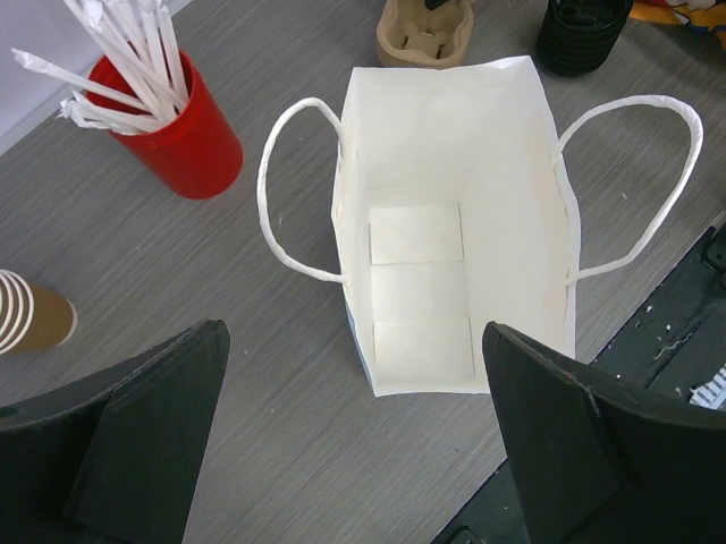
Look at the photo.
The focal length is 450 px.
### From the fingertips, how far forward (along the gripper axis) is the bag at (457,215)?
12.4 inches

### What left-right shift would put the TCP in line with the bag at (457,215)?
right: 4.7 inches

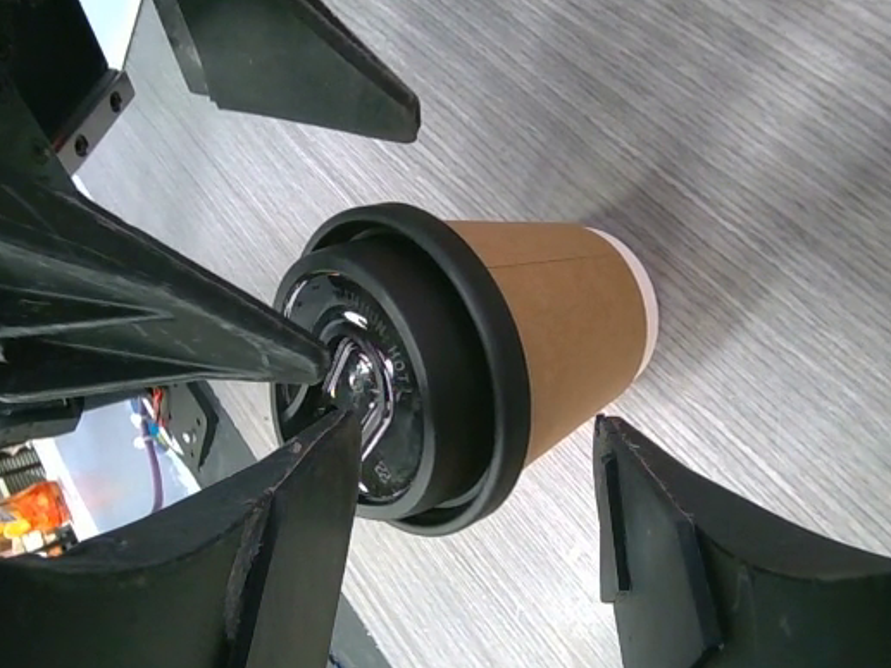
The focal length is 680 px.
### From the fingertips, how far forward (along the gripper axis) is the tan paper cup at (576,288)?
1.8 inches

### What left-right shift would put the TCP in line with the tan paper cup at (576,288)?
right: 1.1 inches

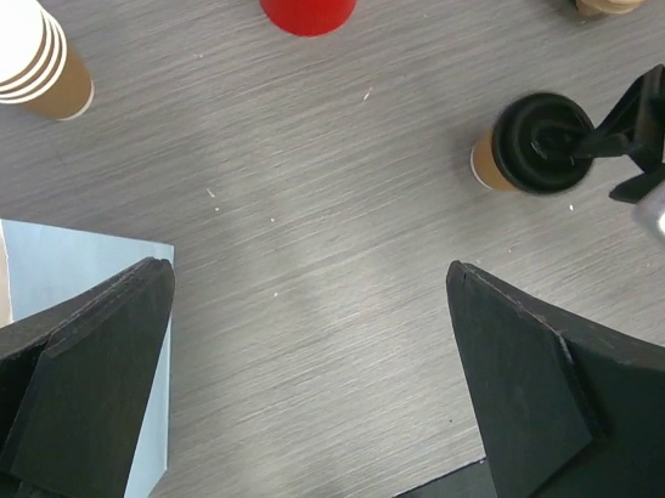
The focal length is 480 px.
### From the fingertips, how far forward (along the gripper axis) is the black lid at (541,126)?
8.6 inches

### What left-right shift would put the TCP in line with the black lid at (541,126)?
right: 7.4 inches

